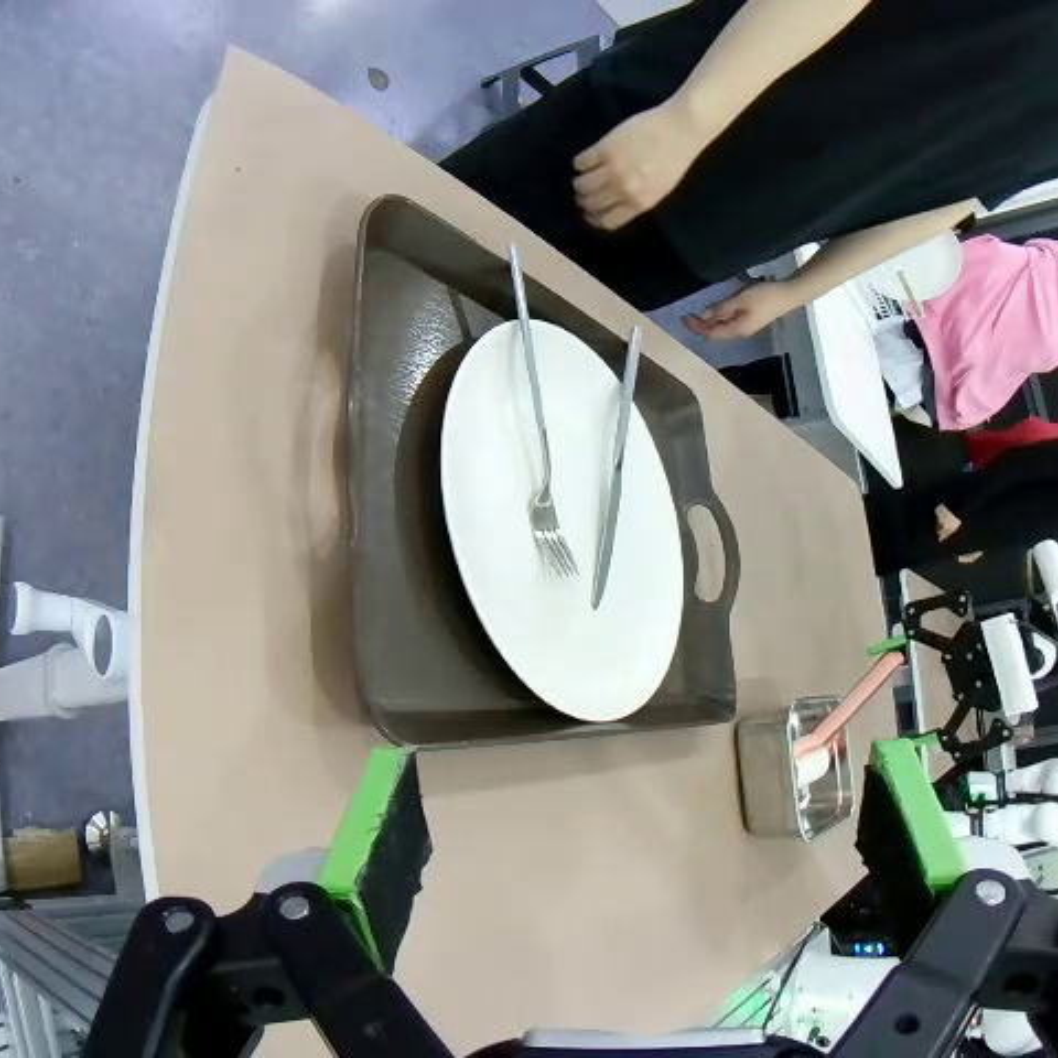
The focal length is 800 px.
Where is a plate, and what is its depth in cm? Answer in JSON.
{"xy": [492, 508], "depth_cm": 44.2}
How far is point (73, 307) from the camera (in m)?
0.889
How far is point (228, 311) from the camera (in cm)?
32.1
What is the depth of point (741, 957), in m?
0.615
